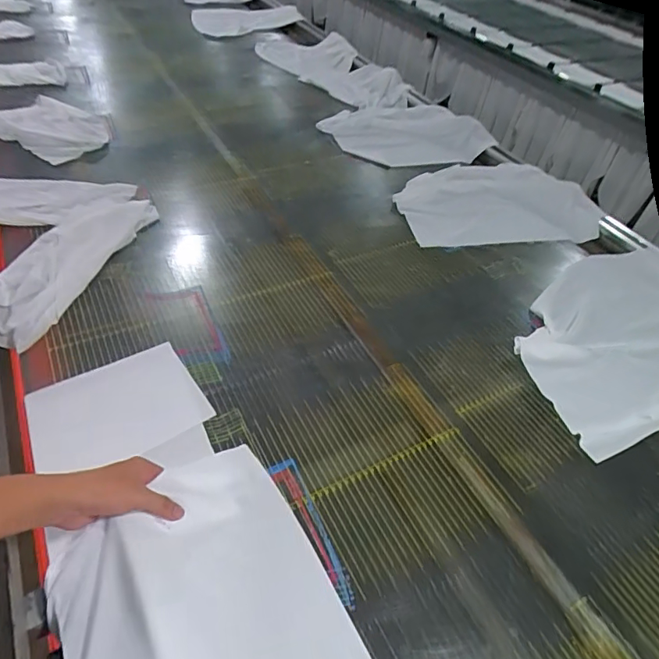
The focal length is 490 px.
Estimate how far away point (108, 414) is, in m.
0.71
